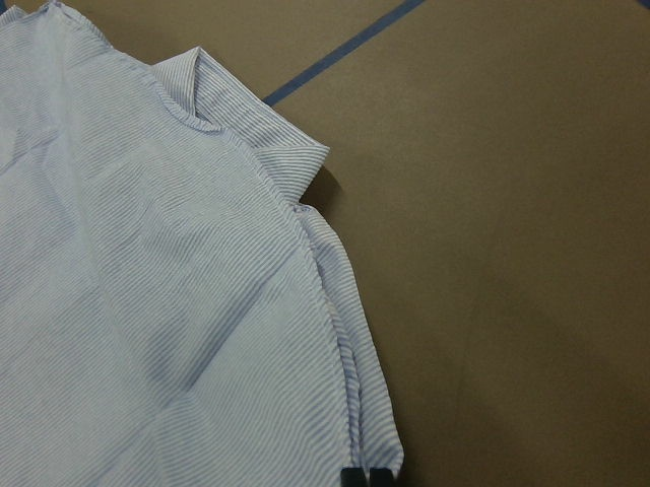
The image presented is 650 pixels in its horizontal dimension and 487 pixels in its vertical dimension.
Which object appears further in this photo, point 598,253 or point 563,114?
point 563,114

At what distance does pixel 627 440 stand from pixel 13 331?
35.1cm

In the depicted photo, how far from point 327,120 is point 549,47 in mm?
149

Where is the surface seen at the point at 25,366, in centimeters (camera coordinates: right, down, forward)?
(-18.4, 7.7, 28.7)

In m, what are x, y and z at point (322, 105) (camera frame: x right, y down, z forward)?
(-0.003, -0.095, 0.325)

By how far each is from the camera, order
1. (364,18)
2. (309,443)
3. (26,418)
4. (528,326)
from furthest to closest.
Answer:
(364,18), (26,418), (528,326), (309,443)

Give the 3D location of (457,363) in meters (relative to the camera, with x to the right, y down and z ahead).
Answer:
(0.070, 0.065, 0.252)

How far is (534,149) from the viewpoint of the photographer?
0.28m

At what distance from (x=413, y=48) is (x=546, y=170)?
126mm

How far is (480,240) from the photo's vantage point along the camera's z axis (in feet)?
0.88

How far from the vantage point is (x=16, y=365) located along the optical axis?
28.8cm

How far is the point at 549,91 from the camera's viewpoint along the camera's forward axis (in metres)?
0.29

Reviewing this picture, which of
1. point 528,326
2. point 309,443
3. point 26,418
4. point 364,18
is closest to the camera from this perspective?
point 309,443

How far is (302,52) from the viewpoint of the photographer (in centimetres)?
34.6

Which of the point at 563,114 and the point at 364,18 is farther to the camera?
the point at 364,18

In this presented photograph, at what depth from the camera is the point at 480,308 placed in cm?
25.8

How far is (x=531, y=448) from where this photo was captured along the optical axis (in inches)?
9.08

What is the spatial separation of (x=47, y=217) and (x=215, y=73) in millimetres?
157

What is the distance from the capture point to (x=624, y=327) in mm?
237

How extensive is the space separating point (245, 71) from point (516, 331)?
26.0cm

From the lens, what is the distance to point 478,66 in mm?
307

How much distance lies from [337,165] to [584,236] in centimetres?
15.1

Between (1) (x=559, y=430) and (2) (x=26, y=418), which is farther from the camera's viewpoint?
(2) (x=26, y=418)
